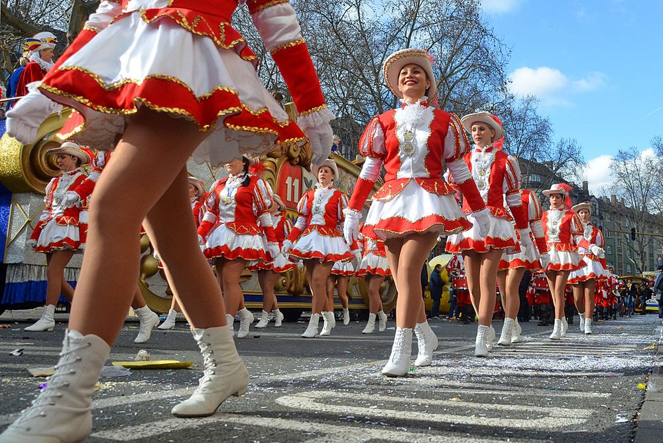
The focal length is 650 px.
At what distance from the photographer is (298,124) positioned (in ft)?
8.70

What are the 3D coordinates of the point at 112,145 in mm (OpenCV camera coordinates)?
(-876, -302, 2596)

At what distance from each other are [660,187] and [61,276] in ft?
170

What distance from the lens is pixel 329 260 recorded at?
30.0 feet

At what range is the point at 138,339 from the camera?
20.9 ft

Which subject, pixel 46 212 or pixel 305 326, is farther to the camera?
pixel 305 326

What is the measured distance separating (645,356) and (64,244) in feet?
21.2

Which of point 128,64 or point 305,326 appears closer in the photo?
point 128,64

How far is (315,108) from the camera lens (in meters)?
2.58

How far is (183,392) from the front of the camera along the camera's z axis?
3160mm

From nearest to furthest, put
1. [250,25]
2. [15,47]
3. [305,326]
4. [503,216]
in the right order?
[503,216] → [305,326] → [15,47] → [250,25]

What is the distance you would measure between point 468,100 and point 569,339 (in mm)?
20866

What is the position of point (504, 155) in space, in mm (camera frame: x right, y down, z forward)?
(1834, -694, 6867)

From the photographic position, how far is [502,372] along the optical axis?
4.62m

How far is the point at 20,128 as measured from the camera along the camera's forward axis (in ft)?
7.31

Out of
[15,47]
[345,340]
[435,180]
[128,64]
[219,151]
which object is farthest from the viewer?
[15,47]

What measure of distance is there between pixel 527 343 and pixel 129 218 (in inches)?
287

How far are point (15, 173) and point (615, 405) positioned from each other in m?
8.54

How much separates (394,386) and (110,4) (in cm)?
248

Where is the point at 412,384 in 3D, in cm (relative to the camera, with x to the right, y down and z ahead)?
(48, 97, 384)

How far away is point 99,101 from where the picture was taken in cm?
206

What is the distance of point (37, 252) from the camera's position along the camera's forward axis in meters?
9.09

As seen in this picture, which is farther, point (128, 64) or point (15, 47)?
point (15, 47)
